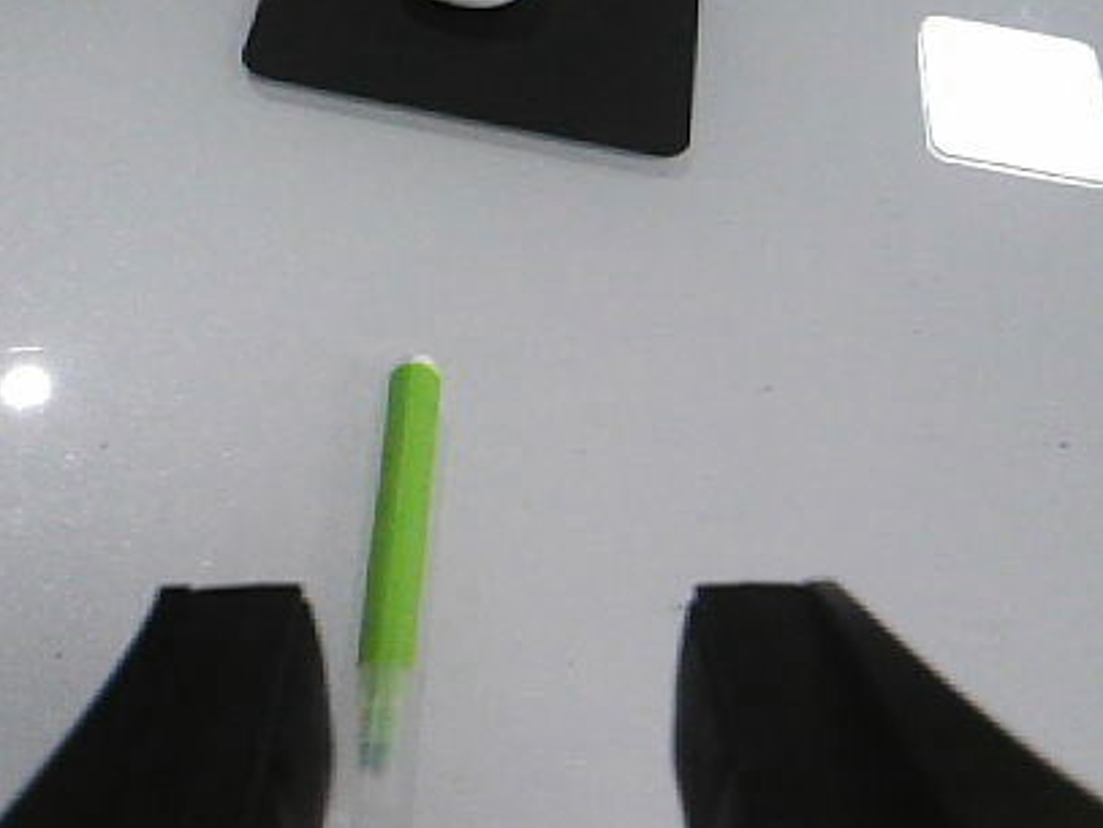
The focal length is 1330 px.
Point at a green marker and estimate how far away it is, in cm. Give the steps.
Pixel: (414, 386)
Edges: (378, 773), (414, 359)
Size in pixels = sqrt((414 - 378)^2 + (773 - 359)^2) = 416 px
Actual size: about 12.1 cm
Depth = focal length * actual size / size in pixels = 1330 * 12.1 / 416 = 38.7 cm
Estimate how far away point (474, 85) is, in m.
0.483
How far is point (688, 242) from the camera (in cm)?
46.0
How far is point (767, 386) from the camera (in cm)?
43.1
